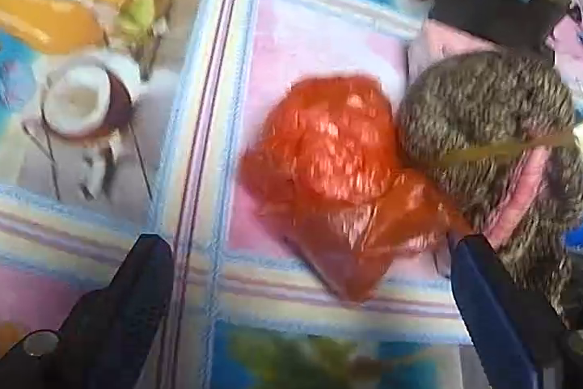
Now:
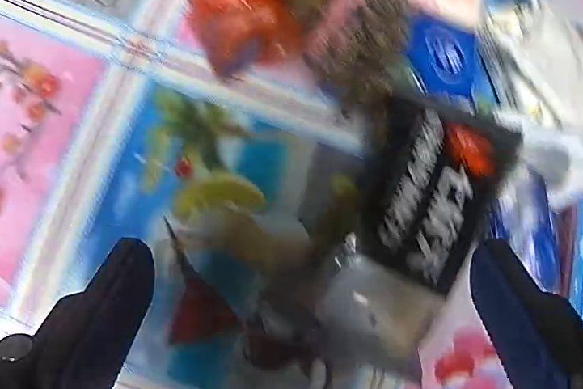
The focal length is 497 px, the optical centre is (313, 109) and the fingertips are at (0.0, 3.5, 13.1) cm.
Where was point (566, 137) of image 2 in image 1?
out of view
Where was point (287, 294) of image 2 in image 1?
out of view
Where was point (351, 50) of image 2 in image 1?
[533, 224]
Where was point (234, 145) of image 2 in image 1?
out of view
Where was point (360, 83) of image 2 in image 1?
[548, 264]
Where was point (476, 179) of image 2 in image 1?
out of view
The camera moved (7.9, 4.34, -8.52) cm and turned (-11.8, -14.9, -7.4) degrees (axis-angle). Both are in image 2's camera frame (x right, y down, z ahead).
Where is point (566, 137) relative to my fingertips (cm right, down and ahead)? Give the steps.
Match in image 1: out of view, so can't triangulate
Depth: about 21.3 cm
Right of the camera: about 11.9 cm
Down from the camera: about 1.3 cm
Offset = (right, down, depth) - fingertips = (11.9, 1.3, 21.3) - (0.0, 3.5, 13.1) = (11.9, -2.2, 8.2) cm
Between the fingers? no
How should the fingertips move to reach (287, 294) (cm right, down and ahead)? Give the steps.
Match in image 1: out of view, so can't triangulate
Depth: about 20.3 cm
Right of the camera: about -1.1 cm
Down from the camera: about 7.9 cm
Offset = (right, down, depth) - fingertips = (-1.1, 7.9, 20.3) - (0.0, 3.5, 13.1) = (-1.1, 4.4, 7.2) cm
Between the fingers? no
